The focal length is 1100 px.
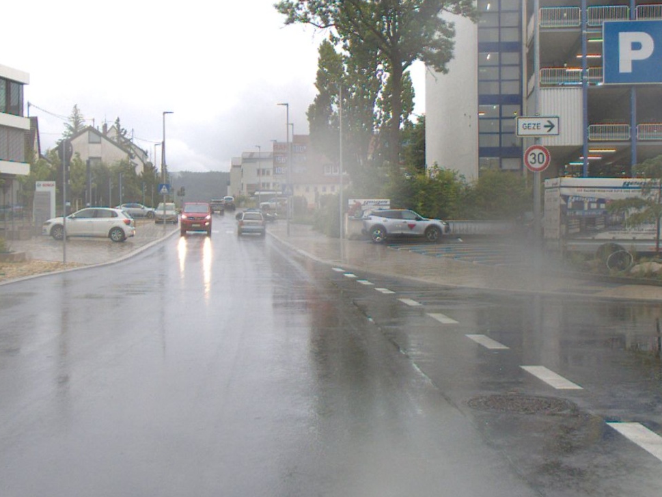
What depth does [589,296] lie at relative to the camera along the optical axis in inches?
851

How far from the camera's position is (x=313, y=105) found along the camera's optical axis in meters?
72.5

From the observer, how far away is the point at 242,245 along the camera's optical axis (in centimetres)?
6773

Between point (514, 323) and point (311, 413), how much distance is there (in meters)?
17.8

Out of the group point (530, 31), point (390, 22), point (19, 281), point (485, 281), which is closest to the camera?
point (19, 281)

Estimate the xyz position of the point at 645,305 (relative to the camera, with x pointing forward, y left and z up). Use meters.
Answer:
(23.56, -6.66, -1.16)

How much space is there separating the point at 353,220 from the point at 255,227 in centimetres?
1090

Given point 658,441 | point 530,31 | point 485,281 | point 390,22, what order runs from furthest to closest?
point 530,31
point 390,22
point 485,281
point 658,441

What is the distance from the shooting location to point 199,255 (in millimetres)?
68080

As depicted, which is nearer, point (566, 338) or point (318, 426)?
point (318, 426)

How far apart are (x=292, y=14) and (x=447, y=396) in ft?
171

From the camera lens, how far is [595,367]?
26.6 meters

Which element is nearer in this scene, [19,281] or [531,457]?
[19,281]

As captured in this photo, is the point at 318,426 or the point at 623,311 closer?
the point at 318,426

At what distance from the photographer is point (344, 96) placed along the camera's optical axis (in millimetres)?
71606

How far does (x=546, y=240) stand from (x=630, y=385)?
3.90 metres

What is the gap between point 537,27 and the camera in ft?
200

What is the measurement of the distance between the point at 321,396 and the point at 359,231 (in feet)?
162

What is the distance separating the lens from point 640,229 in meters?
26.6

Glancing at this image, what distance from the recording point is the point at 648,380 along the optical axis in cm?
2663

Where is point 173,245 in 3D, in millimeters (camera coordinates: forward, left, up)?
(79564, 11414, 261)

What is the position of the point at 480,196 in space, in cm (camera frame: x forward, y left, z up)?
(5823, -786, 262)

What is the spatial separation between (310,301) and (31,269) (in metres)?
42.9
